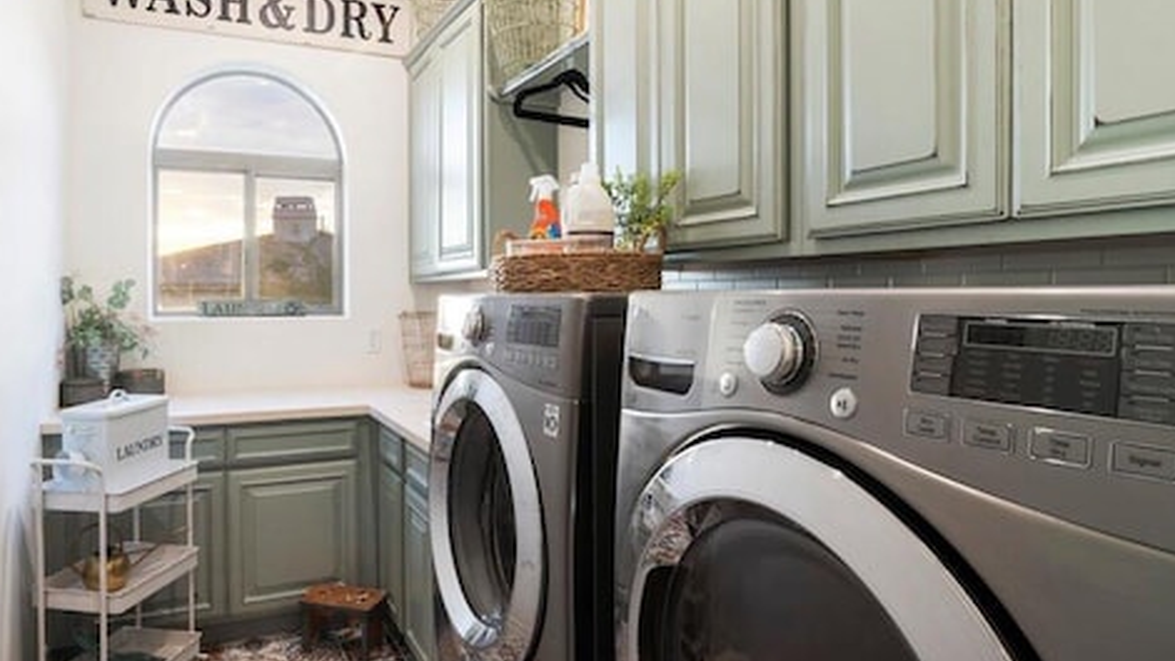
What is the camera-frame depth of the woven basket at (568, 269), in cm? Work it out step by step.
Opposite edges: (493, 271), (661, 271)
Actual size across the view ≈ 32.0 cm
Size in the image = 661 − 493 = 168 px
Focal length ≈ 740 px
Depth = focal length × actual size ÷ size in the image = 740 × 32.0 ÷ 168 = 141.0 cm
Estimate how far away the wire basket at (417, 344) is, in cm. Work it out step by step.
Opposite edges: (417, 309), (417, 388)
Actual size across the view ≈ 36.3 cm
Size in the image = 388 − 309 = 79 px
Depth = focal length × actual size ÷ size in the image = 740 × 36.3 ÷ 79 = 340.0 cm
